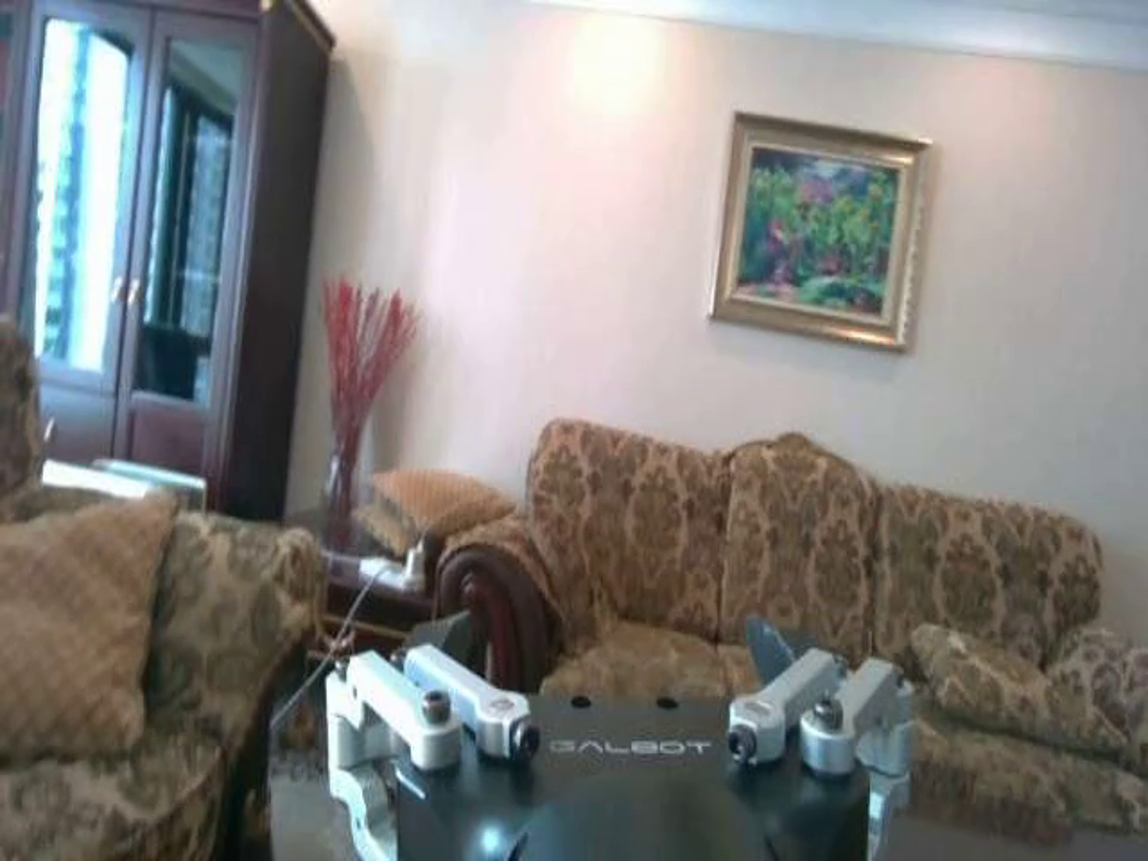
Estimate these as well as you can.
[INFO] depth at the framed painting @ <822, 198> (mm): 2376
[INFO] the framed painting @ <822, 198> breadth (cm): 77.7
